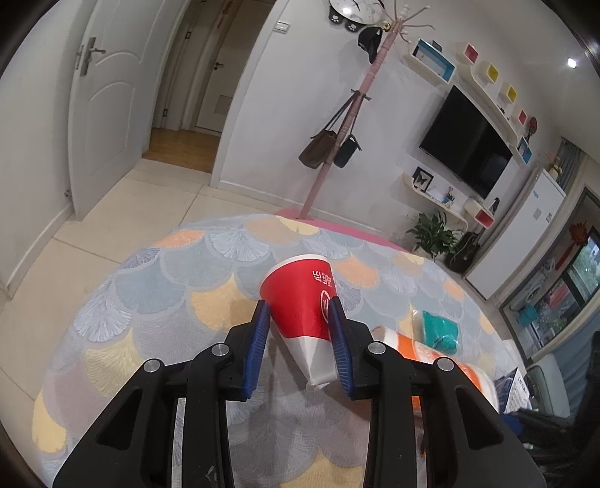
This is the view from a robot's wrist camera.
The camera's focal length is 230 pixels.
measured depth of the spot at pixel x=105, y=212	103.1 centimeters
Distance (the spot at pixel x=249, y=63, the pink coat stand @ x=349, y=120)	76.4 centimeters
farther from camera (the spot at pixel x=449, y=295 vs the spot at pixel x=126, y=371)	The spot at pixel x=449, y=295
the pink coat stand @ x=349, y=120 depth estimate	118.6 centimeters
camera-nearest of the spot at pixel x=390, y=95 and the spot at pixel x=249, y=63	The spot at pixel x=249, y=63
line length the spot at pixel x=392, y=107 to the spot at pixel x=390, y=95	9.4 centimeters
